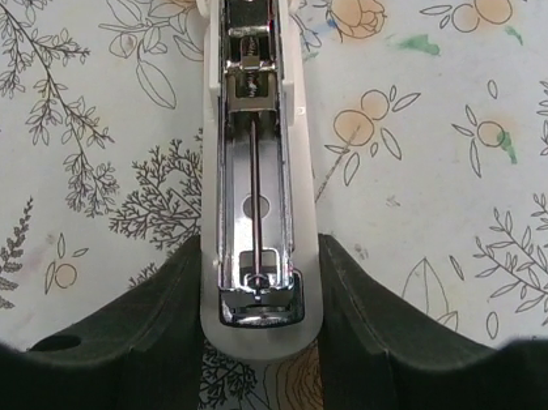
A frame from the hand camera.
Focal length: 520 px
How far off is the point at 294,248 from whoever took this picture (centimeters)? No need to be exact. ~13 centimeters.
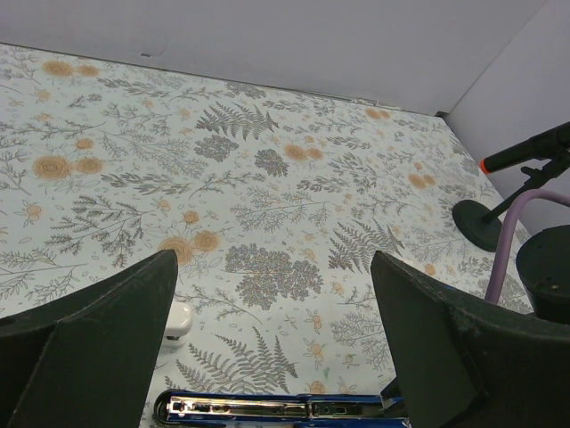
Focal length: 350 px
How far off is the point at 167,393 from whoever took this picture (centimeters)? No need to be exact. ~29 centimeters.
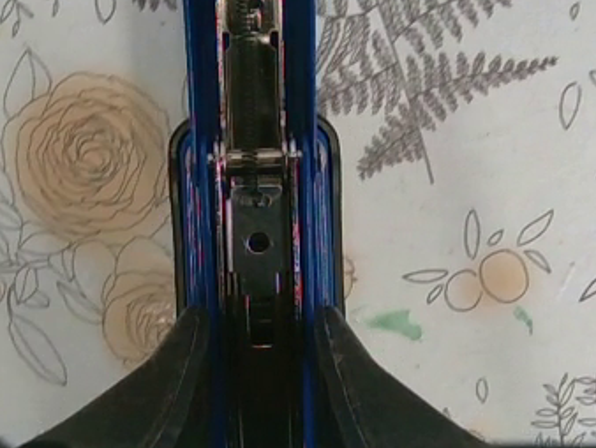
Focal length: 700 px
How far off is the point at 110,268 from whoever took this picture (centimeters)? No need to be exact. ~16 centimeters.
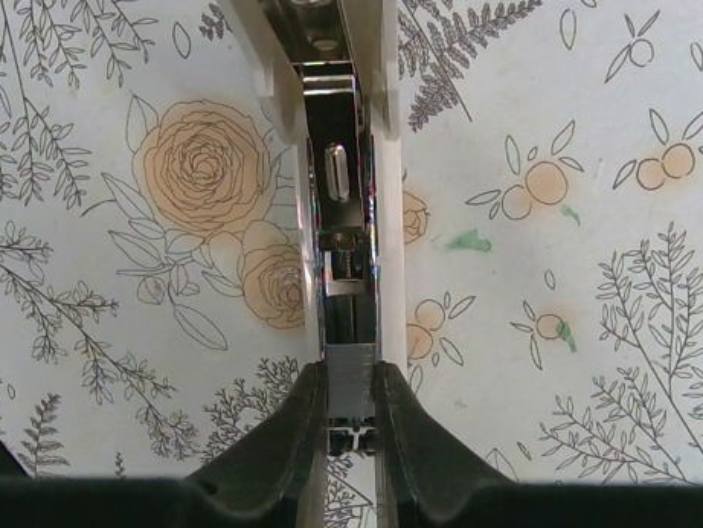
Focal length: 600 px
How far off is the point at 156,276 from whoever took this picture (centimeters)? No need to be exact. ~19 centimeters.
